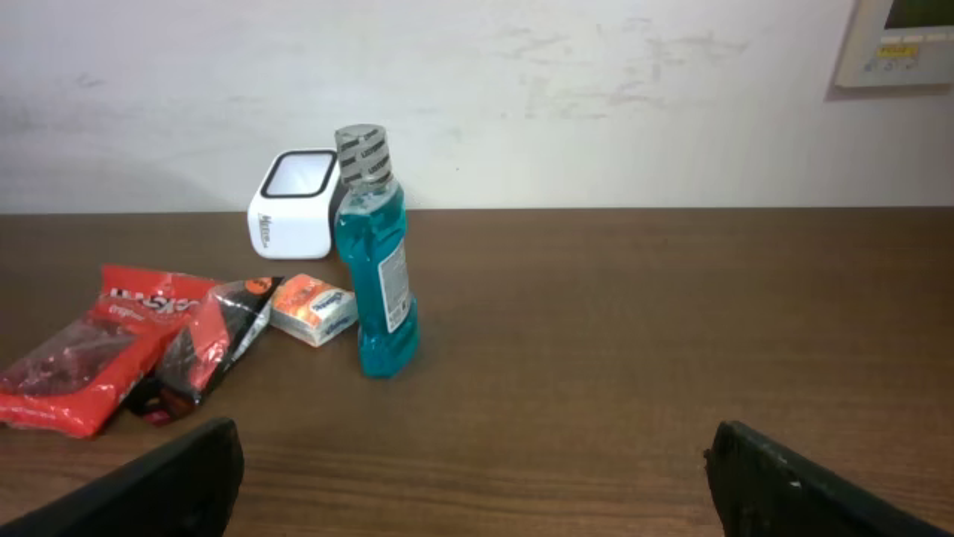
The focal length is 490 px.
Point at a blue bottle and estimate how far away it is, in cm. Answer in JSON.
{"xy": [373, 221], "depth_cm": 29.7}
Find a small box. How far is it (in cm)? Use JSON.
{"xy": [313, 306], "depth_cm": 39.6}
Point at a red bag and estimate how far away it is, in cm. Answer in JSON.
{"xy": [67, 382], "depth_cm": 33.2}
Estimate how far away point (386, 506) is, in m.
0.268
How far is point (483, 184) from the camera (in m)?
0.624
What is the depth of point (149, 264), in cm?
54.4
